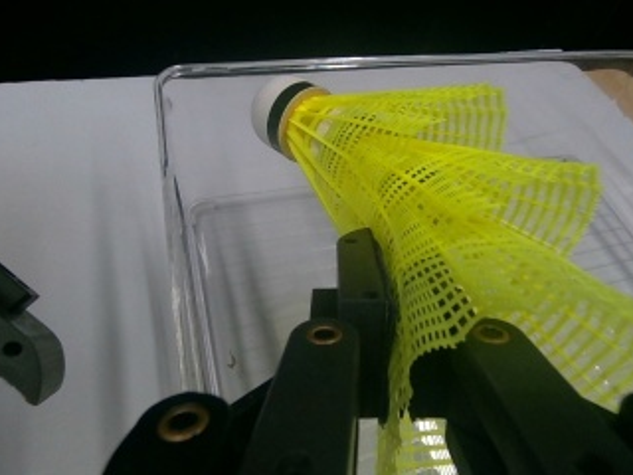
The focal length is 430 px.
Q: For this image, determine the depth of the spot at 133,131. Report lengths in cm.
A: 24.2 cm.
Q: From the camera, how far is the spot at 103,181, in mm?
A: 221 mm.
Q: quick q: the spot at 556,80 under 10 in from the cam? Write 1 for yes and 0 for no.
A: 0
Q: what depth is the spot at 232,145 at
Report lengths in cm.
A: 24.7 cm.
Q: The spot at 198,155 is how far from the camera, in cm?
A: 23.9 cm.
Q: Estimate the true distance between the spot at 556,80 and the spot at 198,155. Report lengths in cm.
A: 28.8 cm.
